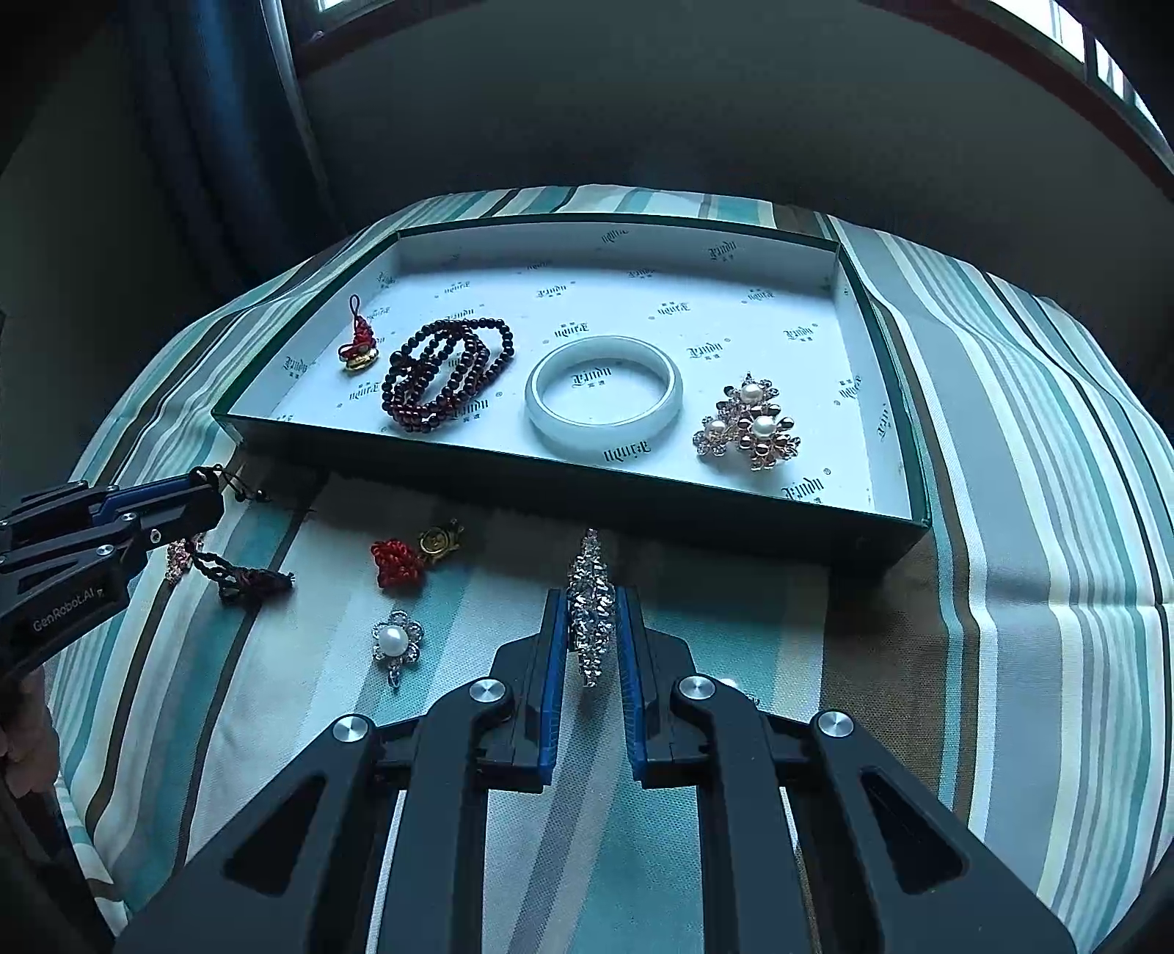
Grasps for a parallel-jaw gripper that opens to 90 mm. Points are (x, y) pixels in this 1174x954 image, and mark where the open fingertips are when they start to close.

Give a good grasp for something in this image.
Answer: [[327, 364], [390, 330]]

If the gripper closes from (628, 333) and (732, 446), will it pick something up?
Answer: No

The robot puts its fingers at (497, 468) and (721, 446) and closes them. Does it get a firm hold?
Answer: No

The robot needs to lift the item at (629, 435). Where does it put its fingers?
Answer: [[505, 404], [702, 385]]

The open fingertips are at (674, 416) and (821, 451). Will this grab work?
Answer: No

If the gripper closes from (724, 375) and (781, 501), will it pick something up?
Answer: Yes

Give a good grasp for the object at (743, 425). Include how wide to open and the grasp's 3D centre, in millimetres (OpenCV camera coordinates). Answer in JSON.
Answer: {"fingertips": [[707, 385], [795, 489]], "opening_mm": 63, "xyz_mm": [64, -24, 174]}

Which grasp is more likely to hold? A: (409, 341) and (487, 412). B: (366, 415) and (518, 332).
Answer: A

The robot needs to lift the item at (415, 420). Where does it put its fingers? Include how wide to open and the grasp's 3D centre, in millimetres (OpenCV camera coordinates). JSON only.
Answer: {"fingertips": [[386, 369], [513, 392]], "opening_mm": 83, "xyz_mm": [-73, -56, 208]}

